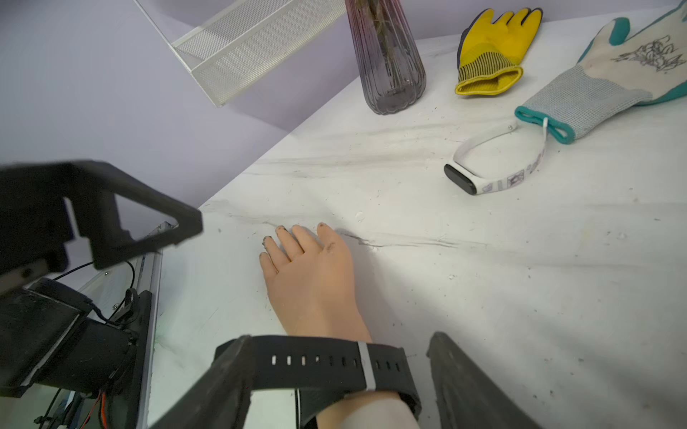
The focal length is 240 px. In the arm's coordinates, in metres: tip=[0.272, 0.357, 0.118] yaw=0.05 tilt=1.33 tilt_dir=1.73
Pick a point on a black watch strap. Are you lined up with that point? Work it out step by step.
Black watch strap: at (330, 368)
Where the gripper would land if lowered straight down: (371, 376)
Gap right in the image: about -0.015 m
Gap up in the image: about 0.001 m
Image right, in the arm's axes = (cos(yaw), sin(yaw)) = (cos(0.05), sin(0.05)) = (0.999, 0.050)
Image up, in the arm's axes = (-sin(yaw), cos(yaw)) = (-0.050, 0.999)
Move = gap right * image right + gap up * image up = -0.015 * (0.999, 0.050) + 0.001 * (-0.050, 0.999) = (-0.015, 0.000) m
Target = tip + move = (0.272, 0.357) + (-0.015, 0.000) = (0.257, 0.357) m
Distance to move = sqrt((-0.015)^2 + 0.000^2) = 0.015 m
Lined up (within 0.02 m)? 0.015 < 0.02, so yes
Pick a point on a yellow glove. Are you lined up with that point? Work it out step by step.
Yellow glove: at (495, 45)
Where the gripper would land if lowered straight down: (371, 376)
Gap right in the image: about 0.218 m
Gap up in the image: about 0.369 m
Image right, in the arm's axes = (cos(yaw), sin(yaw)) = (cos(0.05), sin(0.05)) = (0.999, 0.050)
Image up, in the arm's axes = (-sin(yaw), cos(yaw)) = (-0.050, 0.999)
Move = gap right * image right + gap up * image up = 0.218 * (0.999, 0.050) + 0.369 * (-0.050, 0.999) = (0.199, 0.380) m
Target = tip + move = (0.272, 0.357) + (0.199, 0.380) = (0.471, 0.737) m
Distance to move = sqrt(0.199^2 + 0.380^2) = 0.429 m
Lined up (within 0.02 m)? 0.429 >= 0.02, so no
